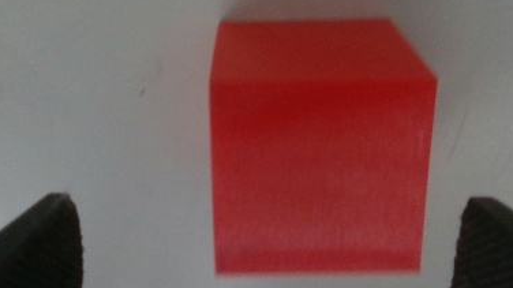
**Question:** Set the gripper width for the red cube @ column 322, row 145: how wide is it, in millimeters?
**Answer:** 46 mm wide.

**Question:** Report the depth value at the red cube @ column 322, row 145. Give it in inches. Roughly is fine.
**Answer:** About 5 in.

